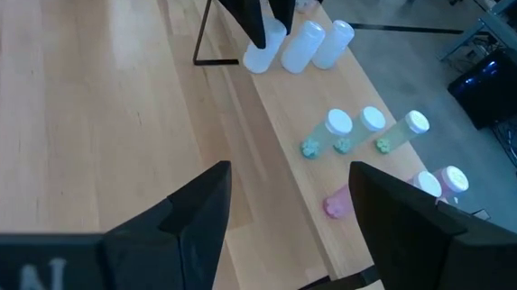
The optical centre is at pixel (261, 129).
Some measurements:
With the camera at the origin and axes x right, y down, z forward, what are the coordinates of the small whitish medicine bottle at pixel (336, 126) in inches?
=> (2.7, 0.0, 10.6)
